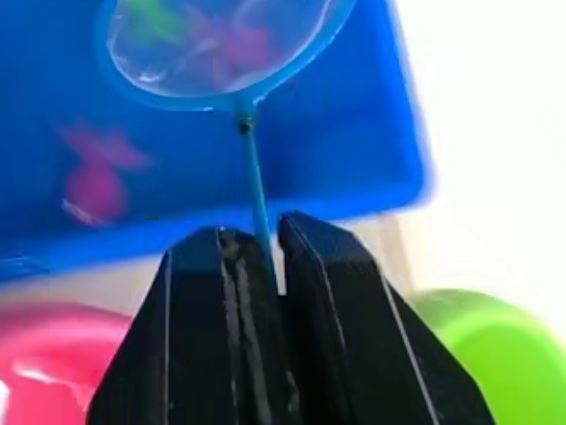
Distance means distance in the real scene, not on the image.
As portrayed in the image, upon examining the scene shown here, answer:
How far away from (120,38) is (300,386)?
0.477 feet

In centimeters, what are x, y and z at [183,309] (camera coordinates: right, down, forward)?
(-1.0, 1.0, 6.8)

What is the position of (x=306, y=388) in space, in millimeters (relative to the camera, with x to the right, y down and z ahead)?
(2, 18, 69)

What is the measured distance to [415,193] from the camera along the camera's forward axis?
0.248 m

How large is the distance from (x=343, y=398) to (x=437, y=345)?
12 mm

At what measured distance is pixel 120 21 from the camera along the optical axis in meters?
0.188

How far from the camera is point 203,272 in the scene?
0.074 m

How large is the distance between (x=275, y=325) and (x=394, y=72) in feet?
0.654

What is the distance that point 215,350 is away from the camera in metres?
0.064

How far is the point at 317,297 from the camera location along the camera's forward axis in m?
0.072

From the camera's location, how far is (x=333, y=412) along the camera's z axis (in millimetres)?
63

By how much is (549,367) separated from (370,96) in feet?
0.421

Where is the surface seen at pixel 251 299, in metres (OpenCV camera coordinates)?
(-0.004, 0.009, 0.073)

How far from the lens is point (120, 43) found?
7.39 inches

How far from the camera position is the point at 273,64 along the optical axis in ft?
0.593

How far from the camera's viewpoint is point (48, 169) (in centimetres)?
22.2
